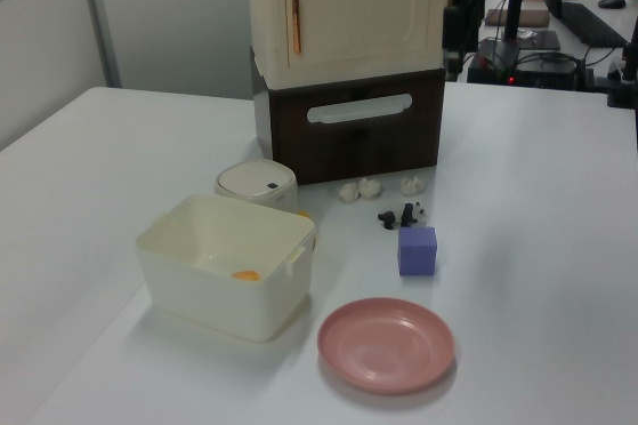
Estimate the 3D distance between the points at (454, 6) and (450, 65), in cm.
8.6
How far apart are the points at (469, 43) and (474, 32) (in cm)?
2.0
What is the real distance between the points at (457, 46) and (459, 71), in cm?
5.4
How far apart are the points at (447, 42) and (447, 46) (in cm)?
0.5
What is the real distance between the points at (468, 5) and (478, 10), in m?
0.041
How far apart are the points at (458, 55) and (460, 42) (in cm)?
2.4
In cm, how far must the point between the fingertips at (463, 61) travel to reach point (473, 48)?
4.3
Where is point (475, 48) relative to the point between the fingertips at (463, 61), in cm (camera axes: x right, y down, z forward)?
2.5, -2.7, 2.3
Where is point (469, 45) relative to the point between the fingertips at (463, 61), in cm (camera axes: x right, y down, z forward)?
1.6, -3.3, 2.5
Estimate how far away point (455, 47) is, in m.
1.027
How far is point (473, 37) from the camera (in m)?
1.124
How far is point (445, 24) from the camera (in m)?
1.019
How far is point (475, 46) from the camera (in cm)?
113.1
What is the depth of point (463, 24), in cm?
105.0
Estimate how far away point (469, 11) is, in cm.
103.9
